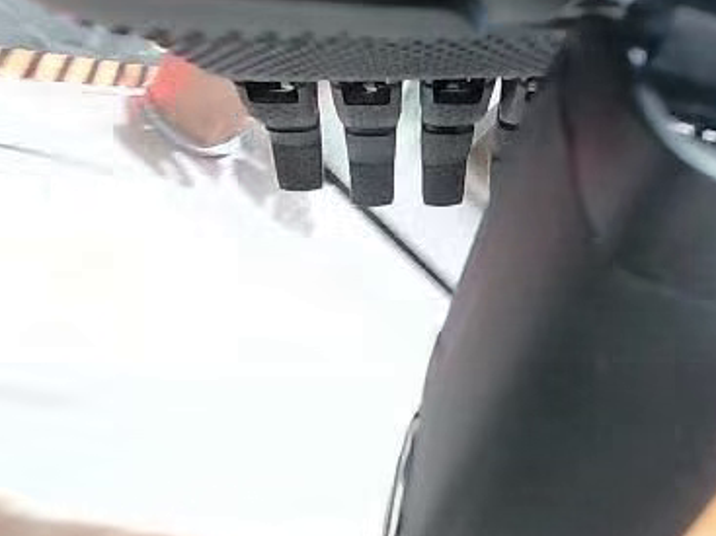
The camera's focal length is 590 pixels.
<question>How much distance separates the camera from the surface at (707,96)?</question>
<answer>Roughly 4.7 cm.</answer>
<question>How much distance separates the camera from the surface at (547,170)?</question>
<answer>Roughly 5.4 cm.</answer>
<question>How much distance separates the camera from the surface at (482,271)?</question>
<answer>Roughly 6.6 cm.</answer>
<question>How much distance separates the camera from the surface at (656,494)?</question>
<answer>Roughly 6.2 cm.</answer>
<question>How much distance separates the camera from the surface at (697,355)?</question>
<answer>Roughly 5.1 cm.</answer>
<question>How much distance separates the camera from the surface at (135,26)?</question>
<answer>Roughly 6.2 cm.</answer>
